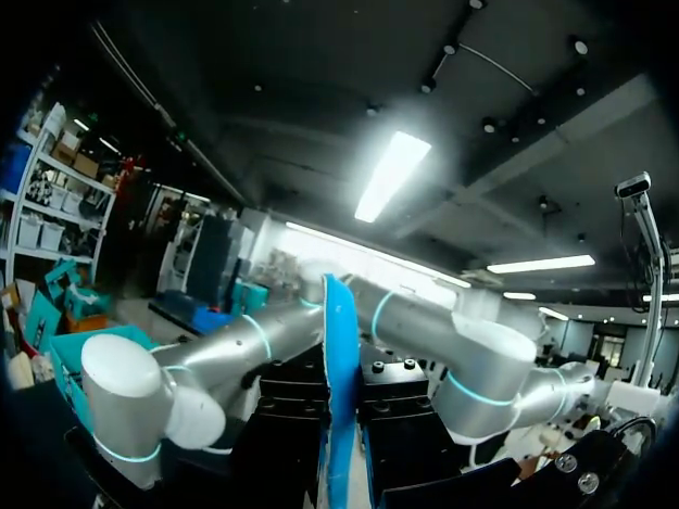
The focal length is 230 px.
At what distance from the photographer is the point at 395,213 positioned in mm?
4090

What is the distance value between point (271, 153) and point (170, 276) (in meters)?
3.04

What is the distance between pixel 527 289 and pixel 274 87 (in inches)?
266.84

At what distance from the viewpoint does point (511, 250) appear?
135.67 inches

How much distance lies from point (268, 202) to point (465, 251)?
14.739 feet

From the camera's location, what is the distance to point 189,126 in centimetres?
243.7

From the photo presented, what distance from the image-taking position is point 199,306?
1.46 metres

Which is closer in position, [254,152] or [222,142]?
[222,142]

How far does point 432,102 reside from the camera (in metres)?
1.70

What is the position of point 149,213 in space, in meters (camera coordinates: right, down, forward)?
(-3.638, -0.818, 3.226)

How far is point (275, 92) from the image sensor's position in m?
2.17

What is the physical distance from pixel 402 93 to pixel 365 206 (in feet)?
5.15

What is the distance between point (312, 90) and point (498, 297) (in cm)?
611.7

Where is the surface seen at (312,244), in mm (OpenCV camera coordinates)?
(-594, -215, 5028)

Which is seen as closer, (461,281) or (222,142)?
(222,142)

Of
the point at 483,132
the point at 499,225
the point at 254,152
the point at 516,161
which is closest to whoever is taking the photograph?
the point at 516,161

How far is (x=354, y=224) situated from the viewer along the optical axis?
16.239 feet

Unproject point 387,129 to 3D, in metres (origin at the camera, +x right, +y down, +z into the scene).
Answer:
(0.535, -1.421, 2.298)

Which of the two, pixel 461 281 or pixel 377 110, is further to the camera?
pixel 461 281

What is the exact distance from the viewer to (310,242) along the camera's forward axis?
503.2 cm

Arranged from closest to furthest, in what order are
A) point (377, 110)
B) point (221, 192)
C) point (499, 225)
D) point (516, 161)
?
point (516, 161), point (377, 110), point (499, 225), point (221, 192)

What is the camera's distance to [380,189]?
8.047 feet

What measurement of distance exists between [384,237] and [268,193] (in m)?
2.79
